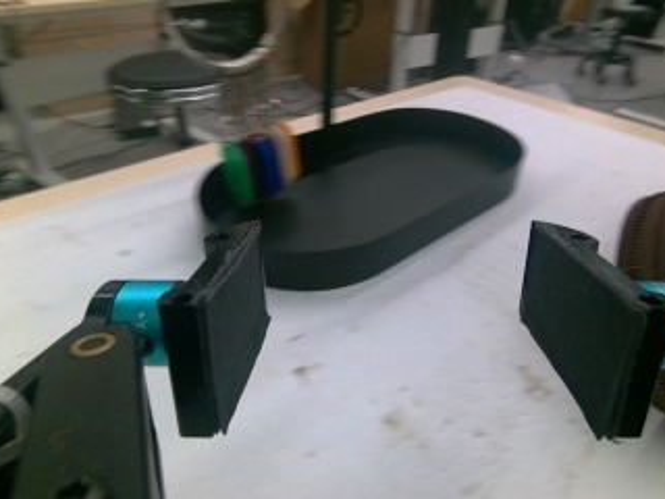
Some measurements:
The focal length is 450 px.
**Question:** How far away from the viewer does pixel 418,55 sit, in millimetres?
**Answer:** About 2170 mm.

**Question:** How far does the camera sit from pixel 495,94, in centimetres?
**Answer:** About 60.7 cm.

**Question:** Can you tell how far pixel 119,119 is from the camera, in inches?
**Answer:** About 78.7 in.

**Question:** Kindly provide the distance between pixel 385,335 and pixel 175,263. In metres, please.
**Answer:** About 0.145 m.

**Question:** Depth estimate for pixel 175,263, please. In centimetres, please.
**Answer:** About 29.6 cm.

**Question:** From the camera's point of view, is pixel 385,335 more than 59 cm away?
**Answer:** No.

